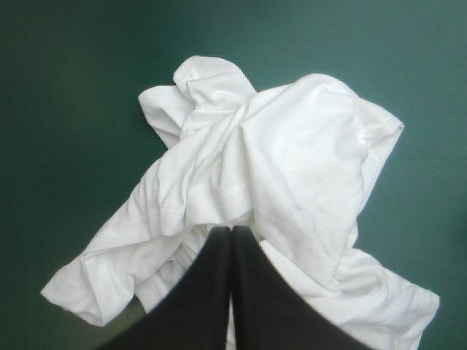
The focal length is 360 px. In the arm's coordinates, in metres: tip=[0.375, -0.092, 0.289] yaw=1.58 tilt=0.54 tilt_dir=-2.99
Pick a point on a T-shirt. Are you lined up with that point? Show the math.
T-shirt: pixel (292, 168)
Going straight down, the gripper lands at: (254, 230)
Gap right in the picture ≈ 0.032 m
Gap up in the picture ≈ 0.047 m
Picture right, in the arm's axes = (cos(yaw), sin(yaw)) = (cos(1.58), sin(1.58)) = (-0.009, 1.000)
Picture up, in the arm's axes = (-sin(yaw), cos(yaw)) = (-1.000, -0.009)
Move = gap right × picture right + gap up × picture up = 0.032 × (-0.009, 1.000) + 0.047 × (-1.000, -0.009) = (-0.047, 0.032) m
New position = tip + move = (0.375, -0.092) + (-0.047, 0.032) = (0.328, -0.060) m
Distance to move = √((-0.047)² + 0.032²) = 0.057 m
Lined up (within 0.02 m)? 0.057 ≥ 0.02, so no
